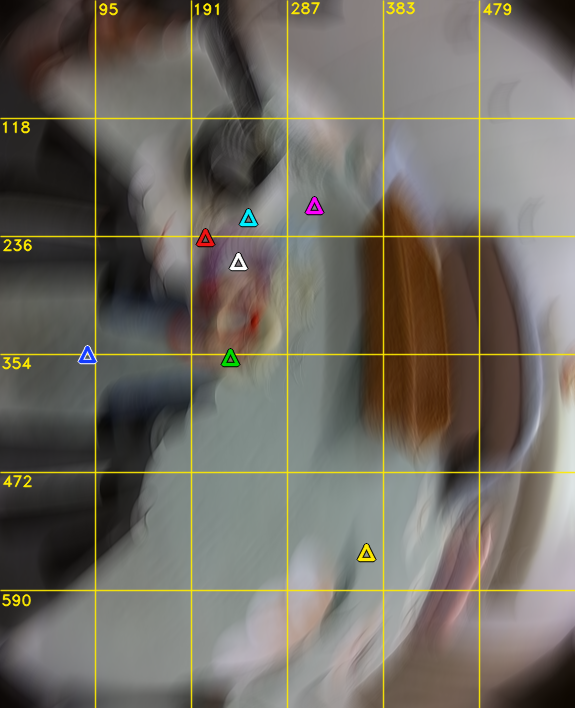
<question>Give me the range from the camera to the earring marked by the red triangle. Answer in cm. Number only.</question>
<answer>15.4</answer>
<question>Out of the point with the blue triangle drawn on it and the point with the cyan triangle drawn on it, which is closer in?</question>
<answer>point with the blue triangle drawn on it</answer>
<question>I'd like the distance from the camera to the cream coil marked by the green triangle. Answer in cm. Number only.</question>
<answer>15.1</answer>
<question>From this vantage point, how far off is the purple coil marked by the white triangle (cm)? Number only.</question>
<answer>17.2</answer>
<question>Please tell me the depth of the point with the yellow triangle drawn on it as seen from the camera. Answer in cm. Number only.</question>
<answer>25.7</answer>
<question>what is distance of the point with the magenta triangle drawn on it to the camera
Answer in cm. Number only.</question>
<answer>24.3</answer>
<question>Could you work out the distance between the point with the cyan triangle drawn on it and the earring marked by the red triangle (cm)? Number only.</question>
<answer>4.4</answer>
